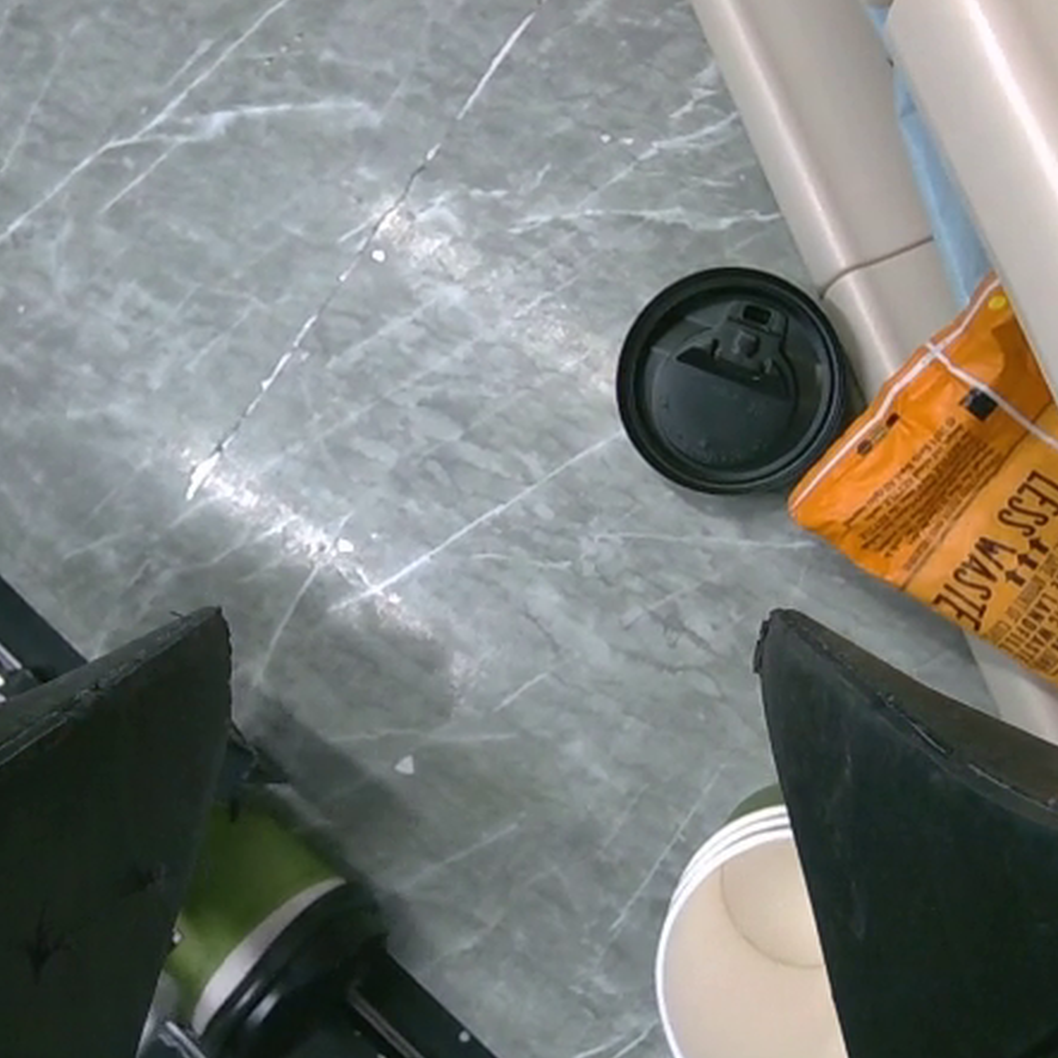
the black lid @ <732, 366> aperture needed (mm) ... 93
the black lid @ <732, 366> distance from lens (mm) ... 393
